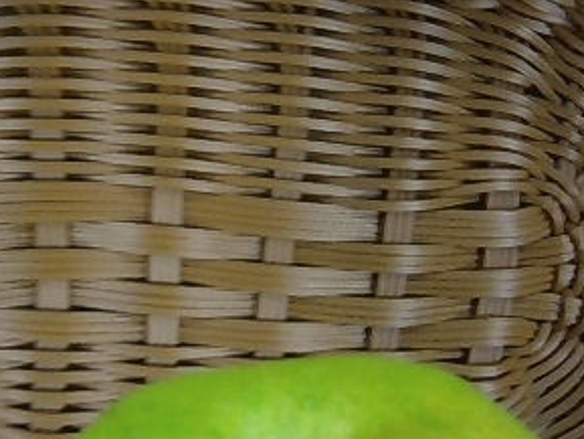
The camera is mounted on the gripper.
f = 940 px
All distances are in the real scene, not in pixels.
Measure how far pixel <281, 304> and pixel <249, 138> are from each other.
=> Pixel <281, 304> and pixel <249, 138> are 4.8 centimeters apart.
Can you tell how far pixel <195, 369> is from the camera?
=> The distance between the lens and pixel <195, 369> is 26.4 centimeters.
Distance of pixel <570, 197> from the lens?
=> The distance from the camera to pixel <570, 197> is 29.3 centimeters.
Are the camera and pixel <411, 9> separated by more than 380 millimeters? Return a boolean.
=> False
